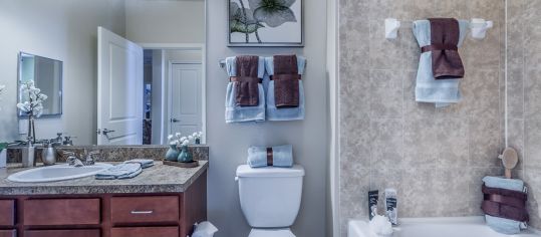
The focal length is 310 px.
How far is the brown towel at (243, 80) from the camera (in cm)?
199.1
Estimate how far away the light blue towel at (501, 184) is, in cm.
176.1
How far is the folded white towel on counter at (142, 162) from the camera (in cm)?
186.8
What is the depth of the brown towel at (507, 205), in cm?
173.1
